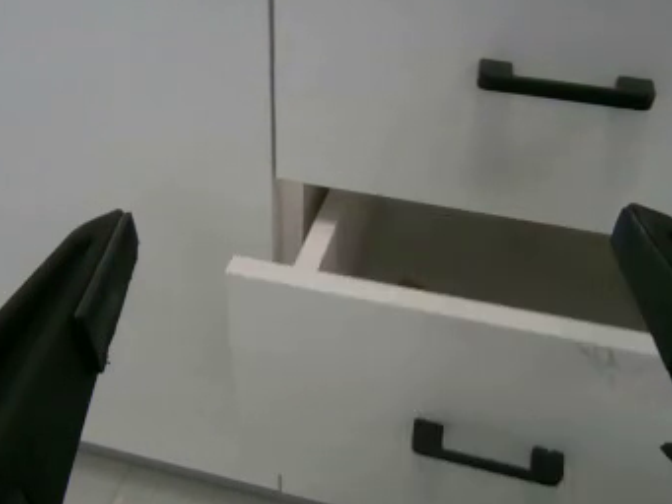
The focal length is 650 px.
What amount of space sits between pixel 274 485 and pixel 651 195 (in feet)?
1.578

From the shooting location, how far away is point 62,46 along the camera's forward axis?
0.446 metres

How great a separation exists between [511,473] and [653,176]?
1.010ft

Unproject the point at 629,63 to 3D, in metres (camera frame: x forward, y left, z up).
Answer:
(0.373, -0.168, 0.108)

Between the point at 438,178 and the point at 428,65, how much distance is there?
77 millimetres

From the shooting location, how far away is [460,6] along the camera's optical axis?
0.375 metres

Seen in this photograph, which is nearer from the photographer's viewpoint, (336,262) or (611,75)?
(611,75)

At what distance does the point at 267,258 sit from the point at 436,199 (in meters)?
0.144

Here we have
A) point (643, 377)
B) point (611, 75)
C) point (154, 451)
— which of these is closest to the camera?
point (611, 75)

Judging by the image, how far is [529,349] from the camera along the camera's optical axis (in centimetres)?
50.8

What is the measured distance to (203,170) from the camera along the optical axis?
477 millimetres

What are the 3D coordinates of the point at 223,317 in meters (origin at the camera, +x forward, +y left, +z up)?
(0.561, 0.097, -0.058)

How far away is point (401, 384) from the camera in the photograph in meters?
0.560

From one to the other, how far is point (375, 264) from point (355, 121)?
163 millimetres

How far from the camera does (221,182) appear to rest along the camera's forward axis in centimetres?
47.9

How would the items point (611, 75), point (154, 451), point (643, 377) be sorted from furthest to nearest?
point (154, 451) > point (643, 377) > point (611, 75)

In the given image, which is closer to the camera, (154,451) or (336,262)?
(336,262)

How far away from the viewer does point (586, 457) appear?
22.28 inches

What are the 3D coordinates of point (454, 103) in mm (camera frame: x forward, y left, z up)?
(408, -74, 93)

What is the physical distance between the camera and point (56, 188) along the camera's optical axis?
1.699ft

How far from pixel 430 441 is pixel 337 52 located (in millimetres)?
353

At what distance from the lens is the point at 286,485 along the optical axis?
2.258 feet

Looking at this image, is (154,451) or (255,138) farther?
(154,451)
